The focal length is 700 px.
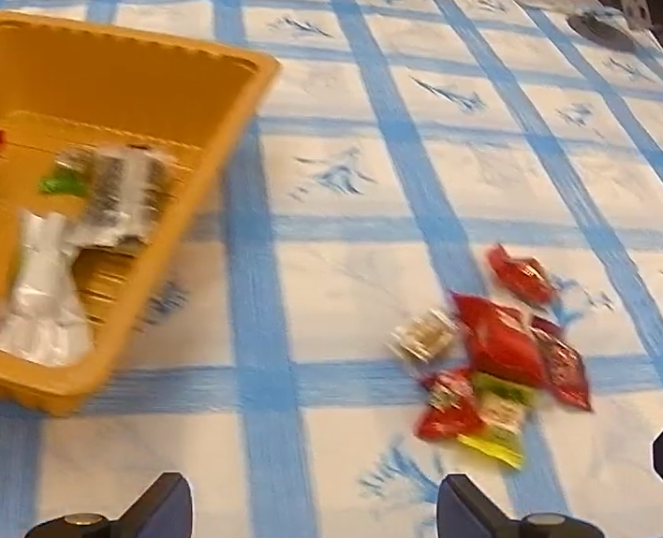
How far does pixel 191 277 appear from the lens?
0.360 meters

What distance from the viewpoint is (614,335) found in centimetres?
38.2

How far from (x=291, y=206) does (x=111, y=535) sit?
0.330m

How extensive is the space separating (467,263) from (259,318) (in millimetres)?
131

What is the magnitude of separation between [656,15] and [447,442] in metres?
1.186

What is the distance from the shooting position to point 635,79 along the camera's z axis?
2.179ft

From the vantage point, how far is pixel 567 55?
0.669 meters

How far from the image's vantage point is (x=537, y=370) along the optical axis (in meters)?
0.325

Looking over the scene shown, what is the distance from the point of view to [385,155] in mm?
471

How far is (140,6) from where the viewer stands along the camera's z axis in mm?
595

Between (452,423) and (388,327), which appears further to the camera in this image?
(388,327)

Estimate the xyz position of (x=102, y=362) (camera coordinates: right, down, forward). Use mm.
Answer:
(-80, 32, 233)

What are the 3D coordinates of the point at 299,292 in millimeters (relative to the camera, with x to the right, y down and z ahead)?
(-17, 12, 365)

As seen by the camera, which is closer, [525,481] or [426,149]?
[525,481]

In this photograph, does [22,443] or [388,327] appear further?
[388,327]

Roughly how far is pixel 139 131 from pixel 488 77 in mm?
314

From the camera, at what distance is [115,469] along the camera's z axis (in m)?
0.274

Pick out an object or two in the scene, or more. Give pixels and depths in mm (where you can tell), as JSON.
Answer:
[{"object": "dark bar", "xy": [124, 185], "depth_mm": 371}, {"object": "clear wrapper", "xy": [39, 298]}]
